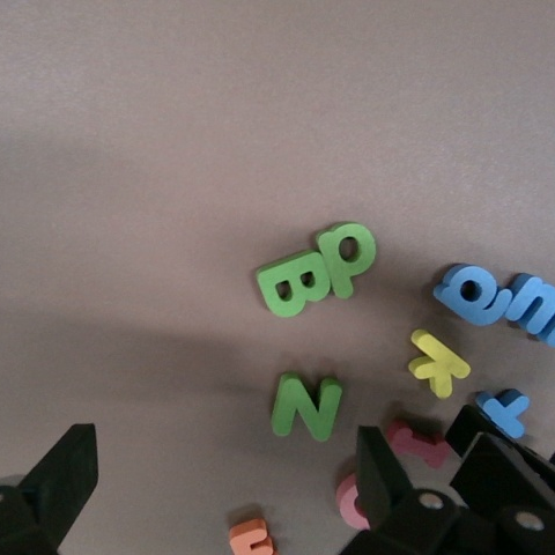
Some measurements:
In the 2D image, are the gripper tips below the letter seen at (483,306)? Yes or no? yes
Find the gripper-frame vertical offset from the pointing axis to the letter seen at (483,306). 0.046 meters up
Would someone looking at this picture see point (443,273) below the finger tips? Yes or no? no
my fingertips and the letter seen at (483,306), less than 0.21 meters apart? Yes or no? yes
